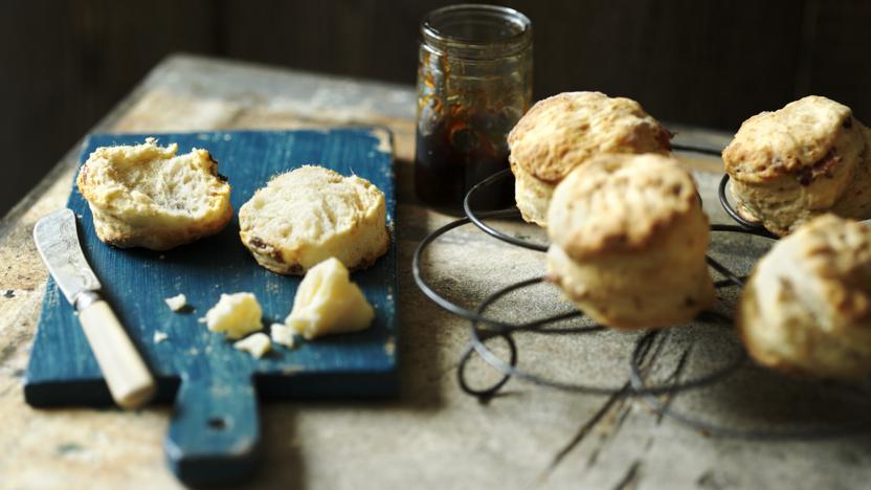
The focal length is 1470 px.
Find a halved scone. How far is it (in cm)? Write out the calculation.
Pixel: (153, 195)
Endpoints: (77, 184), (230, 205)
Apparent size = √((230 - 77)² + (205 - 184)²) = 154 px
Actual size ≈ 6.7 cm
Depth = focal length × actual size / apparent size = 1470 × 6.7 / 154 = 64.0 cm
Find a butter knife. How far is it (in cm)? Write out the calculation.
Pixel: (92, 311)
Endpoints: (44, 217), (140, 405)
Apparent size = √((140 - 44)² + (405 - 217)²) = 211 px
Actual size ≈ 8.3 cm
Depth = focal length × actual size / apparent size = 1470 × 8.3 / 211 = 57.8 cm
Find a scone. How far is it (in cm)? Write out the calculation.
Pixel: (629, 242)
Endpoints: (592, 160), (671, 324)
Apparent size = √((671 - 592)² + (324 - 160)²) = 182 px
Actual size ≈ 6.6 cm
Depth = focal length × actual size / apparent size = 1470 × 6.6 / 182 = 53.3 cm
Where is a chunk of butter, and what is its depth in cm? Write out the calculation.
Pixel: (329, 303)
Endpoints: (285, 320), (362, 293)
Apparent size = √((362 - 285)² + (320 - 293)²) = 82 px
Actual size ≈ 3.2 cm
Depth = focal length × actual size / apparent size = 1470 × 3.2 / 82 = 57.4 cm
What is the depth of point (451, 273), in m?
0.653
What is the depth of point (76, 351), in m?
0.572
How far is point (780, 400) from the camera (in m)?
0.565
